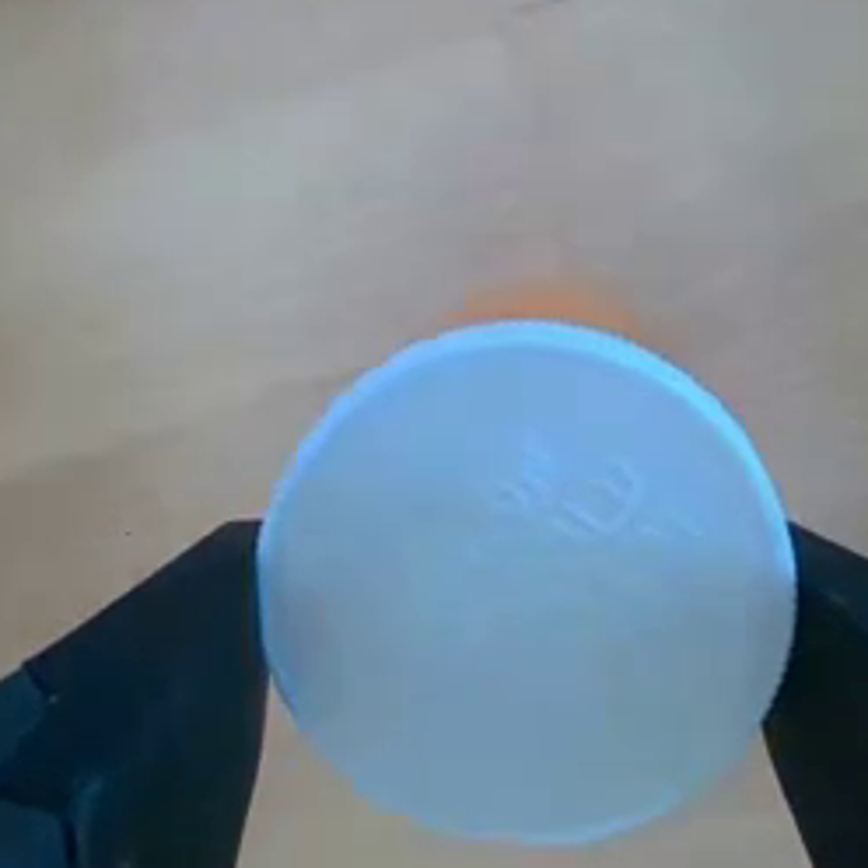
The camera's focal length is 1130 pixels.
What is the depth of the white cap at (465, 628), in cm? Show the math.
Physical span: about 4.4 cm
Endpoints: (306, 734), (749, 439)
Span in pixels = sqrt((749 - 306)^2 + (734 - 439)^2) = 532 px
Depth = focal length * physical span / span in pixels = 1130 * 4.4 / 532 = 9.3 cm
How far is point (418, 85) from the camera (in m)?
0.186
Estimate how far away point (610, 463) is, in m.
0.090
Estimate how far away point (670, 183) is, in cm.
18.1
